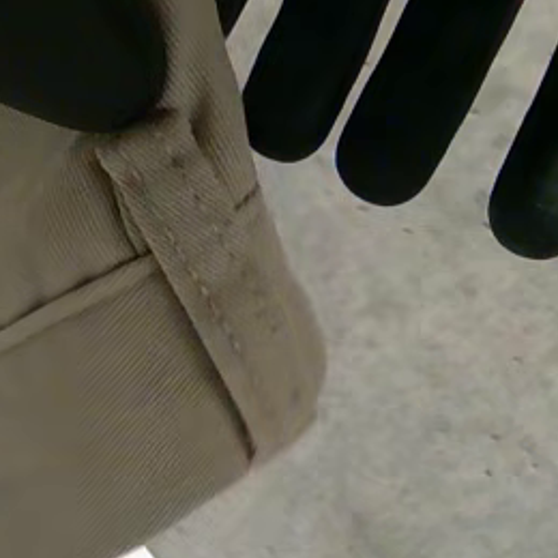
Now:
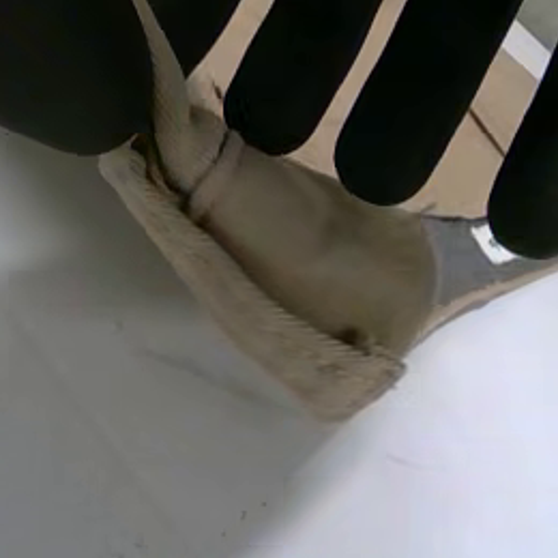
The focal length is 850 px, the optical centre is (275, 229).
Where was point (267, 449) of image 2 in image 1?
out of view
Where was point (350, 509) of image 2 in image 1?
out of view
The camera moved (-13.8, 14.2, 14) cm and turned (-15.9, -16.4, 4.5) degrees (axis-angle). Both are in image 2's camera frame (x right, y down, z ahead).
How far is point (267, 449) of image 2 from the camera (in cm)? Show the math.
Match in image 1: out of view, so can't triangulate
Depth by eye ≈ 19.9 cm
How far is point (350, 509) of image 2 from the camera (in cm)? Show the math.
Match in image 1: out of view, so can't triangulate
Depth by eye ≈ 20.4 cm
